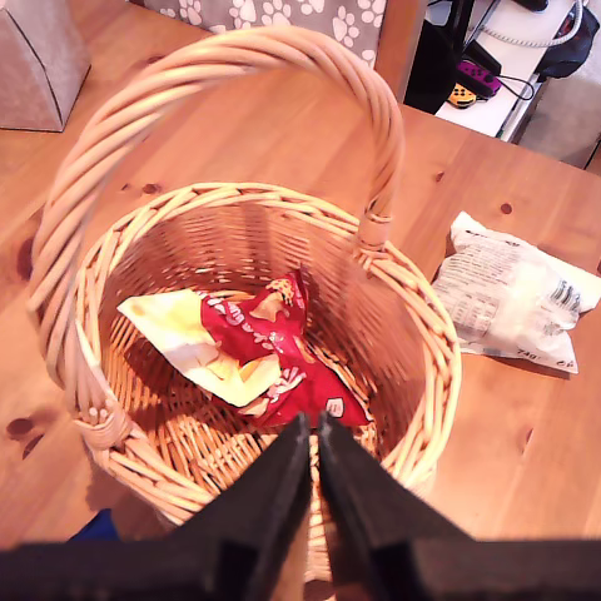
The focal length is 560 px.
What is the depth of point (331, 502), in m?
0.10
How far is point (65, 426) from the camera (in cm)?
37.7
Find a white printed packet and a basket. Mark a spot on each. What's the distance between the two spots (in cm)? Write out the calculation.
White printed packet: pixel (510, 301), depth ≈ 37.1 cm
Basket: pixel (436, 364), depth ≈ 27.0 cm
Difference in the image plane ≈ 8.0 cm
Depth difference = 37.1 − 27.0 = 10.1 cm
Distance = √(difference in the image plane² + depth difference²) = √(8.0² + 10.1²) = 12.9 cm
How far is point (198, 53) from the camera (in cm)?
17.0
